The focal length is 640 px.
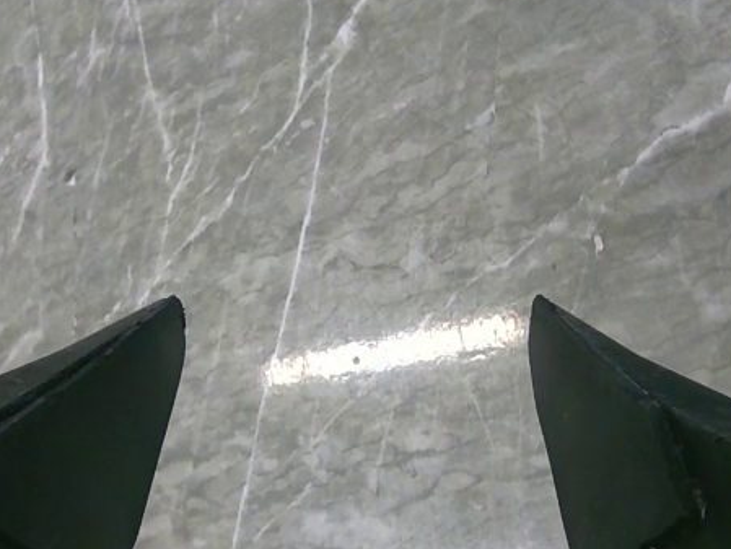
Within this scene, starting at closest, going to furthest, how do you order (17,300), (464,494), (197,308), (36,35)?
(464,494) < (197,308) < (17,300) < (36,35)

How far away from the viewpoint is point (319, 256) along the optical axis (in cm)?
34.4

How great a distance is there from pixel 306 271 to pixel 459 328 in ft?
0.302

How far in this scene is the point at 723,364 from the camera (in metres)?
0.246

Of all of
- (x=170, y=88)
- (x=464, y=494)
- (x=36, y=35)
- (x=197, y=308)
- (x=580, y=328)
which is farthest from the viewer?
(x=36, y=35)

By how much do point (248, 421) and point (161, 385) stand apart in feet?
0.731

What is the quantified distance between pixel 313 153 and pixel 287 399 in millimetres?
134

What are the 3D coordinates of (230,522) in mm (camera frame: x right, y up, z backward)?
(-72, -131, -348)

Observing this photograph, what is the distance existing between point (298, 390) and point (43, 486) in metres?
0.250

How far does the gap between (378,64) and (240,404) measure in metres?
0.200

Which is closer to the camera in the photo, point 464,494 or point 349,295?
point 464,494

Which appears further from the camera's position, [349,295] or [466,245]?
[349,295]

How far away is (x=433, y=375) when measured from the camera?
0.995ft

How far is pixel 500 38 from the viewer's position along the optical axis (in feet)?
1.019

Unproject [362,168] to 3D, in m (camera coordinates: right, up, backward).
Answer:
(-0.002, 0.056, -0.339)

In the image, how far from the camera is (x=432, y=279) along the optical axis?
0.310 metres

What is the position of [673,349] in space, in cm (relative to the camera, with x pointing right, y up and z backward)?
(12.3, -3.0, -25.6)

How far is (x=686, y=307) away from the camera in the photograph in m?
0.255

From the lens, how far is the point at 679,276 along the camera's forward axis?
10.14 inches

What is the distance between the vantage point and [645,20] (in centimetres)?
27.8

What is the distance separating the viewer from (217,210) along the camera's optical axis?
1.260 feet

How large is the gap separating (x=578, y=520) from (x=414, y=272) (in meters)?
0.207

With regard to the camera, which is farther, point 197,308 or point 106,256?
point 106,256
